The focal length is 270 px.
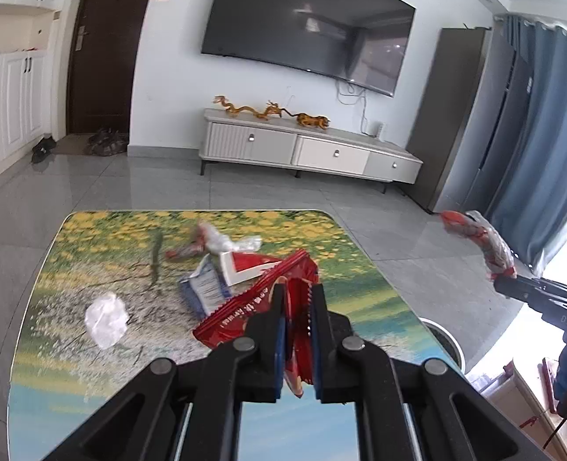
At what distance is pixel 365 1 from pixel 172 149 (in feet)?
6.24

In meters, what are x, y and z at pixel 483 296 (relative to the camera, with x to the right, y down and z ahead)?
(1.179, 0.411, 1.251)

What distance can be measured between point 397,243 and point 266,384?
5.439ft

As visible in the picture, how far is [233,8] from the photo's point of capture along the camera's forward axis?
133.4 cm

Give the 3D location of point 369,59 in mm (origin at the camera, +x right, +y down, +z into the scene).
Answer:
(662, -1347, 1741)

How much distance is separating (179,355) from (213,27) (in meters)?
1.90

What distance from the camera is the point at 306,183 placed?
79.66 inches

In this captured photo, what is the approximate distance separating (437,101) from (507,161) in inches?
37.99

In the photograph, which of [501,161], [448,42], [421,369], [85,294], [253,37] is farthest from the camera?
[501,161]

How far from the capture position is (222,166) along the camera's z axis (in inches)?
77.05

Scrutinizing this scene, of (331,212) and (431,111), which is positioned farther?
(431,111)

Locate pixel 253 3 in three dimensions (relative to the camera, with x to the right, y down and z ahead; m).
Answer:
(-0.229, -1.531, 1.341)

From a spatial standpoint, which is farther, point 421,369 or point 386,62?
point 386,62

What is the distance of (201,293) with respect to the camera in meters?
0.34

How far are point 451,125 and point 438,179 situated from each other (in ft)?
1.56

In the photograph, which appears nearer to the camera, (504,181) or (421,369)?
(421,369)

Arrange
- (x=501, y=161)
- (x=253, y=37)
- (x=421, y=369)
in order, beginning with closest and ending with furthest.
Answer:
(x=421, y=369), (x=253, y=37), (x=501, y=161)

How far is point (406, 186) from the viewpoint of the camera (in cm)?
236.3

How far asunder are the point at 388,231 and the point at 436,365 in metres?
1.74

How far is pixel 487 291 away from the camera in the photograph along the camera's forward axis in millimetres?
1306

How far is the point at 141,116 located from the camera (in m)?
1.69

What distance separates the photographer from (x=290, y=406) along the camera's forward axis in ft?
0.82

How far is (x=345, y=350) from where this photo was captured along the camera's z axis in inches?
2.88
